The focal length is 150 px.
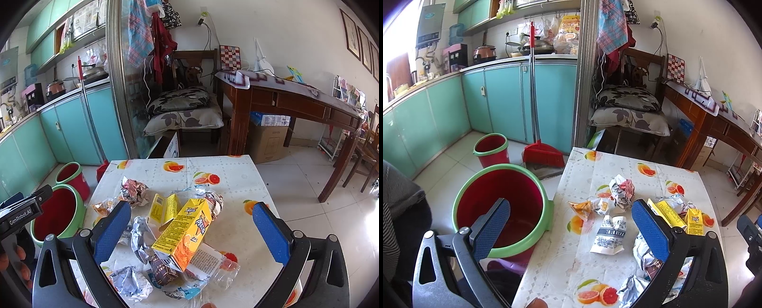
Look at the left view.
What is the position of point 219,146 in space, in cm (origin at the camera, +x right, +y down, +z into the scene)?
(23.4, -10.9, 112.9)

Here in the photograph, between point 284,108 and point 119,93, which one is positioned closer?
point 284,108

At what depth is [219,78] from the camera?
724 mm

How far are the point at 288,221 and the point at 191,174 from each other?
75.9 centimetres

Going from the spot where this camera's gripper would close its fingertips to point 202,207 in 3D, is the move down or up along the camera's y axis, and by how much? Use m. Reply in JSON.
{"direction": "down", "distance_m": 0.047}

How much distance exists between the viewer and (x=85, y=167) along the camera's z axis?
1200 millimetres

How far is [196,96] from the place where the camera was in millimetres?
865

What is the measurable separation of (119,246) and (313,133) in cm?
205.7

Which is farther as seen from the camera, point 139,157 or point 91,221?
point 139,157

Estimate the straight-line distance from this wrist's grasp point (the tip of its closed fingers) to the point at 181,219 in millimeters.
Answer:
113

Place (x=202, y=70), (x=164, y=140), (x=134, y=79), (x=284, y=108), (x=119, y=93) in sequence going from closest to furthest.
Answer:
(x=284, y=108) → (x=119, y=93) → (x=134, y=79) → (x=164, y=140) → (x=202, y=70)

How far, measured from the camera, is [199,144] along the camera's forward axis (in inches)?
55.85

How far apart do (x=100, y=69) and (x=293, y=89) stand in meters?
1.301

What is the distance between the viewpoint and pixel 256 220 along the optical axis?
0.100 meters

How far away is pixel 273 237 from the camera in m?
0.071

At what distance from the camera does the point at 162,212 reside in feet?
0.927

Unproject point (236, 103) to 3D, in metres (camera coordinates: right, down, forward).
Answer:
(0.165, -0.199, 0.474)

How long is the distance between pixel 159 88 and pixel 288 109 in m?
1.013

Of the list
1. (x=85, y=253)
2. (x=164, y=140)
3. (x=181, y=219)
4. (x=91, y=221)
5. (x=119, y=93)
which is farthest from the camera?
(x=164, y=140)

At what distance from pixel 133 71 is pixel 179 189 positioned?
684mm

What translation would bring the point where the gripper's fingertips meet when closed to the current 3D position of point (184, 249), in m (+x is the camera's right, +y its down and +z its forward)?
(-0.009, 0.096, 0.059)

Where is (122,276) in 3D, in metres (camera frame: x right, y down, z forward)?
(-0.126, 0.215, 0.184)

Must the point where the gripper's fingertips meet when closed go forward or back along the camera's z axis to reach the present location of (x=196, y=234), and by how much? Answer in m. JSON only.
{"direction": "forward", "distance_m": 0.091}

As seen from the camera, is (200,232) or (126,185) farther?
(126,185)

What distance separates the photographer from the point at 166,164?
1.622 feet

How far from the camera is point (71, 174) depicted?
0.874 meters

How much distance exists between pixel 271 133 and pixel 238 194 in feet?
2.926
